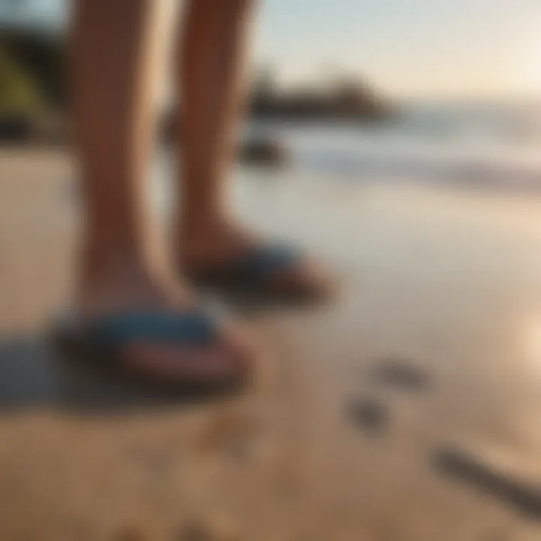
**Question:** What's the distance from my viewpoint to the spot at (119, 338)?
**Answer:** 157.1 cm

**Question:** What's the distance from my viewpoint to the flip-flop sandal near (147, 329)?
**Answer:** 156.5 cm

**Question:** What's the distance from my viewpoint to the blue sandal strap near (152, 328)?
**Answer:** 156.4 cm

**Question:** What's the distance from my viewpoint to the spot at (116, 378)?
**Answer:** 156.7 cm

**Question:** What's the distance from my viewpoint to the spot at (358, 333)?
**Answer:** 177.5 cm

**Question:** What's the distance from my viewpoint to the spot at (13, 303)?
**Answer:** 184.5 cm

